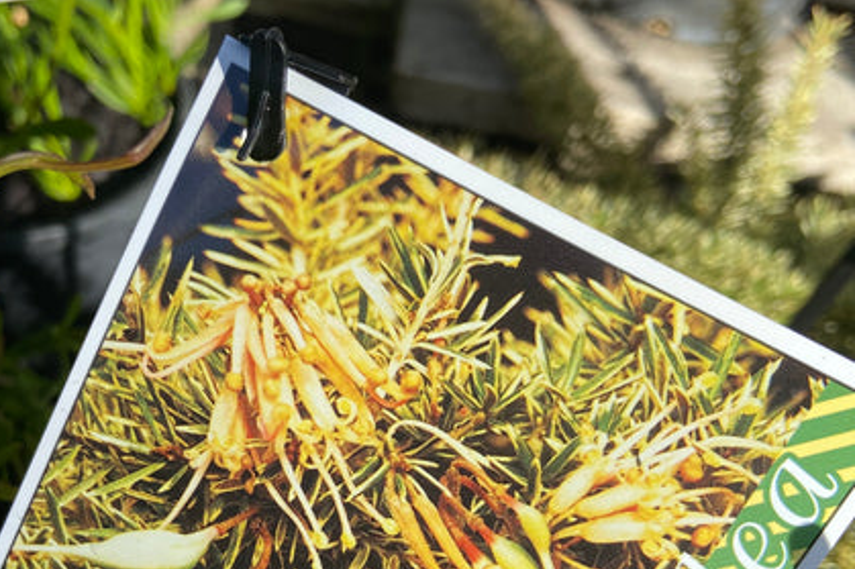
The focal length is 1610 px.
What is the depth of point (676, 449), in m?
0.215
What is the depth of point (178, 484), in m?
0.224
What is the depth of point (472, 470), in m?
0.218
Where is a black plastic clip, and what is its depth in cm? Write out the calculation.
Position in the image: (276, 92)
Endpoints: (254, 160), (282, 35)
Span in the image = √((282 - 254)² + (160 - 35)²) = 128 px
Physical span ≈ 1.6 cm
Depth = focal length · physical span / span in the image = 1610 · 1.6 / 128 = 20.1 cm
